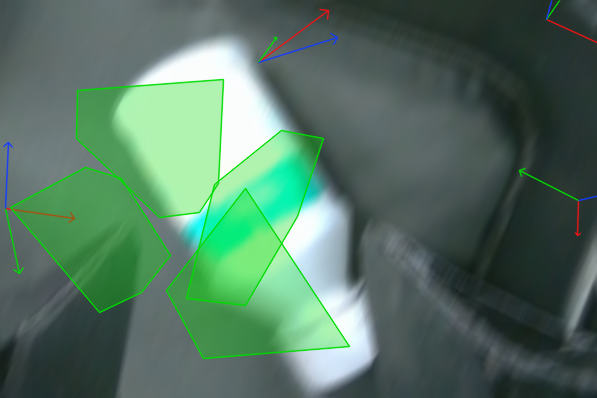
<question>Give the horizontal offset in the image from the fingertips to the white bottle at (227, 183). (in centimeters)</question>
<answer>Left: 0.6 cm.</answer>
